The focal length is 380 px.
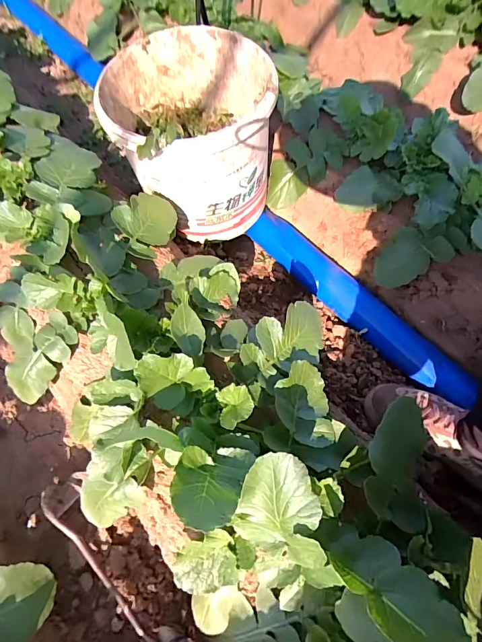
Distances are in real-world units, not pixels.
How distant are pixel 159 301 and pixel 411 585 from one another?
0.42 meters

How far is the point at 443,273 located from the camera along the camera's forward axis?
0.62 metres

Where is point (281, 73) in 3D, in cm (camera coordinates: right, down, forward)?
(7.9, -48.2, 74.6)

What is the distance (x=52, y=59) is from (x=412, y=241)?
1016 mm

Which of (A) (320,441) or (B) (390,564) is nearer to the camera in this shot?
(B) (390,564)

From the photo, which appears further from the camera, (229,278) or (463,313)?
(463,313)

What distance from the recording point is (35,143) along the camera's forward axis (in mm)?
647

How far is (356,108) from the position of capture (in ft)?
2.16

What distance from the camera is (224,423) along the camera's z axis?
42.4 centimetres

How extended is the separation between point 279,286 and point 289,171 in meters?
0.21

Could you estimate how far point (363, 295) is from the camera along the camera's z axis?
0.67 meters

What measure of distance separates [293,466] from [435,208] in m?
0.47

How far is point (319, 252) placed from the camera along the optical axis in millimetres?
715

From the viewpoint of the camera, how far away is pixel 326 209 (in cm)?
71.2

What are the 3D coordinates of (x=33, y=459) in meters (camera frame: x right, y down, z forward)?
(-0.319, 0.213, 0.590)

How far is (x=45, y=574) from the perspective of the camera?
1.486 ft

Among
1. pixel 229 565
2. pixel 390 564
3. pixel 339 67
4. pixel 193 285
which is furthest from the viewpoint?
pixel 339 67

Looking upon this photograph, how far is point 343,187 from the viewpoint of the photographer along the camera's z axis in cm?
64.0

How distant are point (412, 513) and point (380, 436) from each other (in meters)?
0.08

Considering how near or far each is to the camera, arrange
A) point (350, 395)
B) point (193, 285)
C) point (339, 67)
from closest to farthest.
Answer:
point (193, 285) < point (350, 395) < point (339, 67)

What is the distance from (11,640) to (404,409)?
50.2 centimetres

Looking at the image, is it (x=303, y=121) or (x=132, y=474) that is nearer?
(x=132, y=474)

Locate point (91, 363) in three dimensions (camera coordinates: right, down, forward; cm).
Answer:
(-20.3, 5.8, 52.4)
